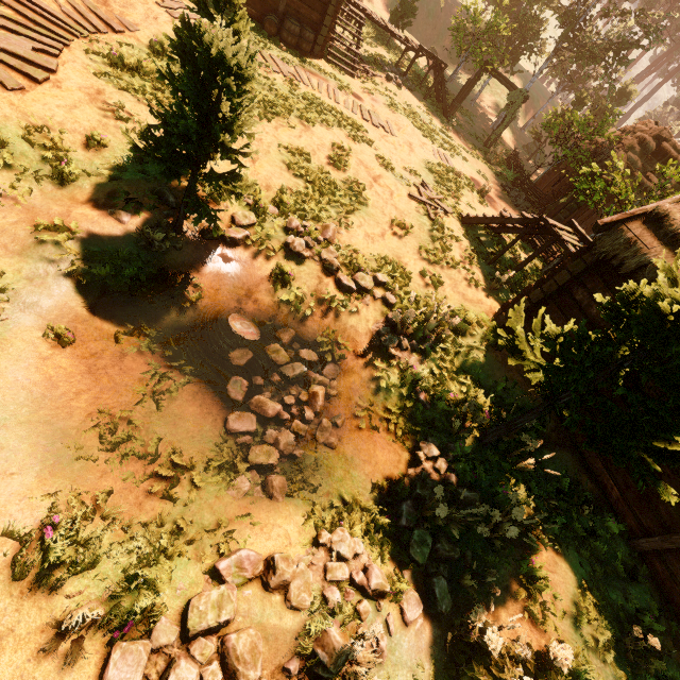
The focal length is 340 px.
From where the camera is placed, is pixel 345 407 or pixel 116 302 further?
pixel 345 407

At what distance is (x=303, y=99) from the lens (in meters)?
12.4

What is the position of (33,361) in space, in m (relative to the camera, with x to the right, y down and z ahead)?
(-4.34, 0.31, 4.81)

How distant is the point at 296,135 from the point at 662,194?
12.7 m

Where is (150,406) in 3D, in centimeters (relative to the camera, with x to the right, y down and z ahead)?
(-312, 109, 559)

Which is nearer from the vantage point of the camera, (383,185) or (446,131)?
(383,185)

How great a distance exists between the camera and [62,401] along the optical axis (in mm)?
4883

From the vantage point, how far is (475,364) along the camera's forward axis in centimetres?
886

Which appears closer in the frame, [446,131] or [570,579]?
[570,579]

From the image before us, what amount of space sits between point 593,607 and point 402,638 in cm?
386

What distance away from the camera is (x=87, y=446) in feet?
15.8

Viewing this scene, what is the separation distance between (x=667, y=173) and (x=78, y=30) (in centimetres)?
1821

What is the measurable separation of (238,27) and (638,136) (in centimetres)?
2338

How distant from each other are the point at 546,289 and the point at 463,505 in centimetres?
578

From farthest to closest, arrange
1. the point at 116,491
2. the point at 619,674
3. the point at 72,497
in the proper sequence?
the point at 619,674 > the point at 116,491 > the point at 72,497

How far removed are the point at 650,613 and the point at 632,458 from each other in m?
3.60

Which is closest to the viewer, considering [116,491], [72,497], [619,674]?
[72,497]

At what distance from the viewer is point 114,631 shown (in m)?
3.75

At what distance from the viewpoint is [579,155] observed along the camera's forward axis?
19.0 m

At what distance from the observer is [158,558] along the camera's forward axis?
4.29 metres

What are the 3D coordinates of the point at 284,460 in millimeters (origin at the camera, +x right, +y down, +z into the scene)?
(-1041, 2250, 6344)

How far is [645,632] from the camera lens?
20.5ft

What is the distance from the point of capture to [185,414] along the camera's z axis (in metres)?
5.79
